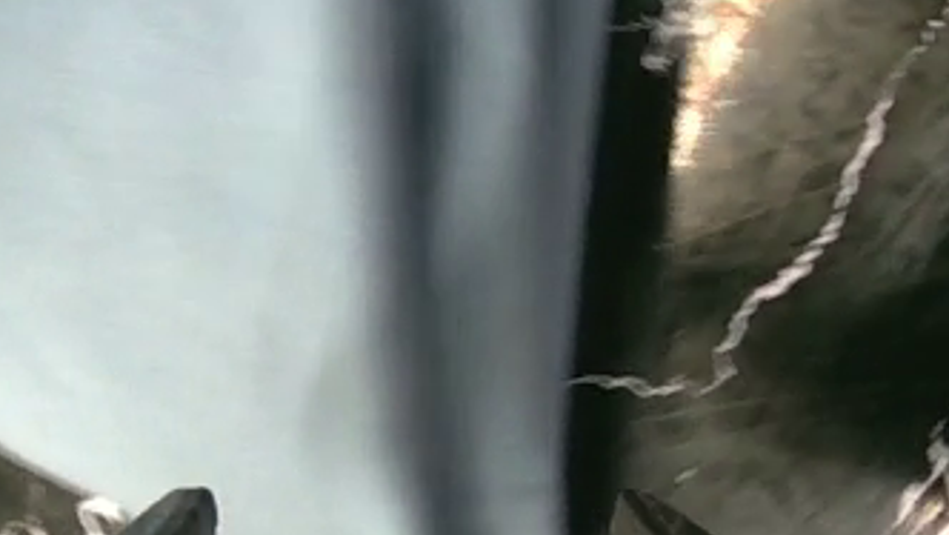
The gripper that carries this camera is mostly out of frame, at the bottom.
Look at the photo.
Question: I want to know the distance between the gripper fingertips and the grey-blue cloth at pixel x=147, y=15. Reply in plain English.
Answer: Approximately 8.0 cm.

